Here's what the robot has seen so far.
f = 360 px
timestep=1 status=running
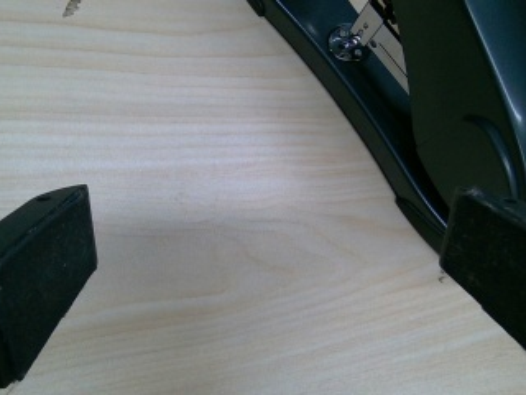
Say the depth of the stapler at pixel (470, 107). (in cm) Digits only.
14.5
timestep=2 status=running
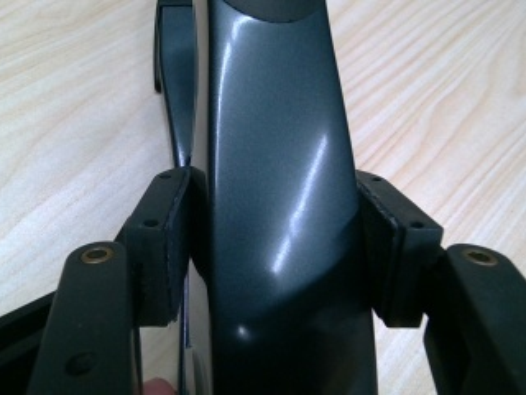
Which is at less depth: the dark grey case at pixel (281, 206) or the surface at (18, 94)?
dark grey case at pixel (281, 206)
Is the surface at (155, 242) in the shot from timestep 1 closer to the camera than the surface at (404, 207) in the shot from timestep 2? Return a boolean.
false
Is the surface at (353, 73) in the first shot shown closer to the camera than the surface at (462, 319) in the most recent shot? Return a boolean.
false
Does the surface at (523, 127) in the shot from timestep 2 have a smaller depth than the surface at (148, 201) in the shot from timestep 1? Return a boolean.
false
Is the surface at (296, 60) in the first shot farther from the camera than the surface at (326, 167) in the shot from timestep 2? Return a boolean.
true
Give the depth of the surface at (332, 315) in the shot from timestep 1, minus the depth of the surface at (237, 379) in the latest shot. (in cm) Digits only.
9.1
